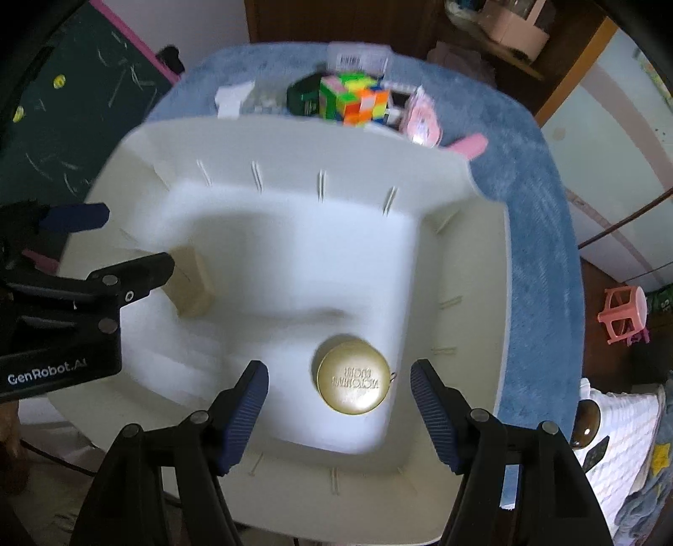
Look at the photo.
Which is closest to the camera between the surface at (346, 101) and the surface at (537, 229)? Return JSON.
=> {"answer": "surface at (346, 101)"}
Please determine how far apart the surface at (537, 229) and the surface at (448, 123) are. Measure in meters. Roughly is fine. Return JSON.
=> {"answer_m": 0.18}
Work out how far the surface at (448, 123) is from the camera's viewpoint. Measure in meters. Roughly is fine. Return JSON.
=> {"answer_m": 0.26}
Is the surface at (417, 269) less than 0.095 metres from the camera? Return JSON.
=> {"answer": false}
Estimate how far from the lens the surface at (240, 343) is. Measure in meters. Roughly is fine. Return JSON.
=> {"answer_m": 0.19}
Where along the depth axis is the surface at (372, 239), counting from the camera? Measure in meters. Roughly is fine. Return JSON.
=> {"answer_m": 0.21}
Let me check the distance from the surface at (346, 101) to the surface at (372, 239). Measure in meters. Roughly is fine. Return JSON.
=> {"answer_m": 0.14}
